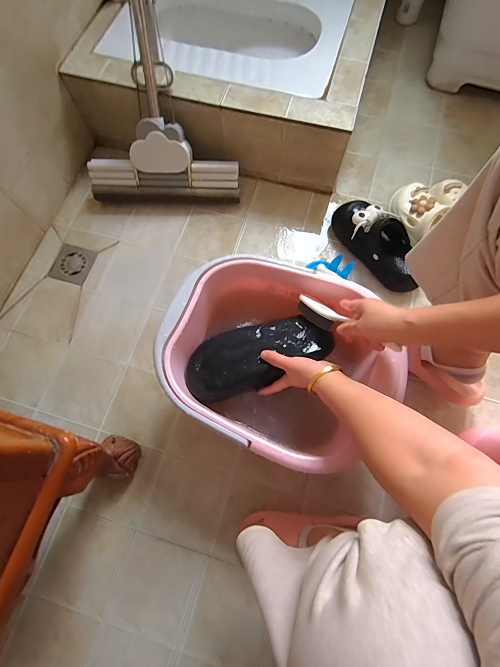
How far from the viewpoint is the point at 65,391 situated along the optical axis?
27.68 inches

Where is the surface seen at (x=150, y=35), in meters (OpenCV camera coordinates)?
(-0.206, -0.616, 0.667)

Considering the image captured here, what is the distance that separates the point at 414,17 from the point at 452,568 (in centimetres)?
151.2

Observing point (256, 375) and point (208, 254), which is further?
point (208, 254)

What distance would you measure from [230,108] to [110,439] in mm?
757

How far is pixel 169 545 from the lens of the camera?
615mm

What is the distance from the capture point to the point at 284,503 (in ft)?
2.084

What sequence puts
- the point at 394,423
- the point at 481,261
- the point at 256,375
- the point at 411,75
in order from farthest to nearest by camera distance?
the point at 411,75
the point at 256,375
the point at 481,261
the point at 394,423

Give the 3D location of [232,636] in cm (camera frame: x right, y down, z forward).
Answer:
(-3.1, 55.0, 58.4)

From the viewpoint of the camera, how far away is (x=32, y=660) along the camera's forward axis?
1.803 ft

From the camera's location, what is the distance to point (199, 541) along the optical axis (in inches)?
24.30

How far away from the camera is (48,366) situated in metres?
0.716

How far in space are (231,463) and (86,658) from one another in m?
0.410

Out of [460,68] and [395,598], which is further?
[460,68]

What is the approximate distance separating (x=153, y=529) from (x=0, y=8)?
3.516 ft

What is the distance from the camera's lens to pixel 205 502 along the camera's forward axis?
0.633m

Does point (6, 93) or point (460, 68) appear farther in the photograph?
point (460, 68)

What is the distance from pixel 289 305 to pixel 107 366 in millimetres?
429

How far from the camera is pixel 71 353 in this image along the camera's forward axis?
72.9cm

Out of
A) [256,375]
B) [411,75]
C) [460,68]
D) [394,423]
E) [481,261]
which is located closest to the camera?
[394,423]

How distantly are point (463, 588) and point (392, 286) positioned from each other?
64.8 centimetres

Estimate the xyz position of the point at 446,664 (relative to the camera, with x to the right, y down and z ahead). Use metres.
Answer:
(0.106, 0.178, 0.173)

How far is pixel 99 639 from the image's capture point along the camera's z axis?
0.572 meters
